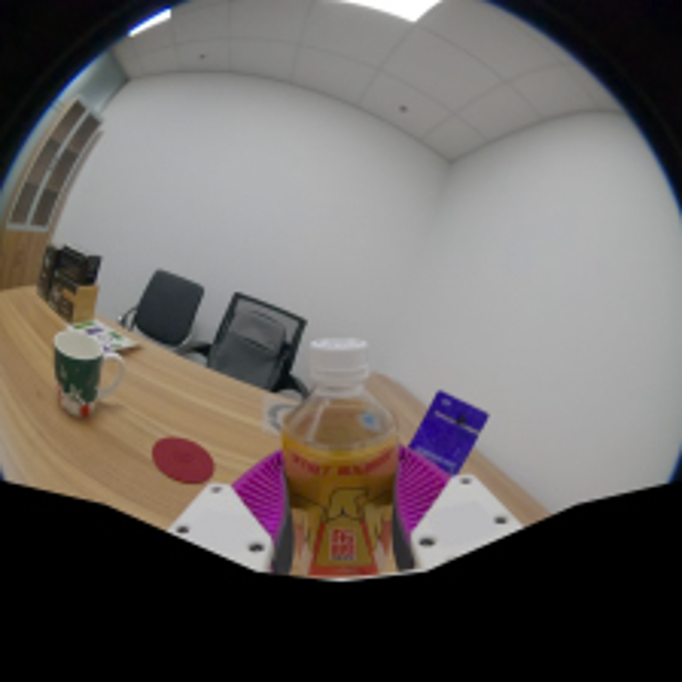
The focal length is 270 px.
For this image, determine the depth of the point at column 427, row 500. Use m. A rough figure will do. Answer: About 0.08 m.
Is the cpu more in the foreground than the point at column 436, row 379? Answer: I can't spot any cpu.
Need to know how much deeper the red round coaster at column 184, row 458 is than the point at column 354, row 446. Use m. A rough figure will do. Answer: Close to 0.19 m.
